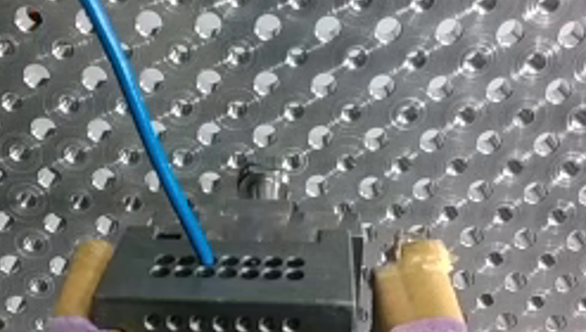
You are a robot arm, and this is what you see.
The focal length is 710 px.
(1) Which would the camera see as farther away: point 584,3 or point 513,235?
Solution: Point 513,235
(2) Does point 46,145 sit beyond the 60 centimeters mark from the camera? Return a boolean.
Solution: False
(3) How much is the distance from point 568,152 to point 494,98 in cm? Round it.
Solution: 4 centimeters
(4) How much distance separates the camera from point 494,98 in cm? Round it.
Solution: 25 centimeters
